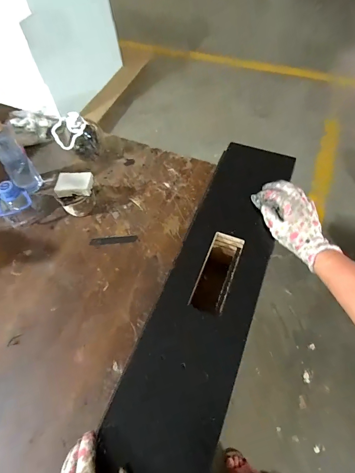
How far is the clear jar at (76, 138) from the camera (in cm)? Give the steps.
Edges: (52, 126), (99, 154)
Physical size ≈ 13.1 cm
Size in pixels = √((99 - 52)² + (154 - 126)²) = 55 px
Focal length ≈ 300 px
Depth = focal length · physical size / size in pixels = 300 · 13.1 / 55 = 71.5 cm
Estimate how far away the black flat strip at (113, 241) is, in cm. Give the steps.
Edges: (89, 242), (137, 238)
Physical size ≈ 10.2 cm
Size in pixels = √((137 - 89)² + (242 - 238)²) = 48 px
Depth = focal length · physical size / size in pixels = 300 · 10.2 / 48 = 63.8 cm
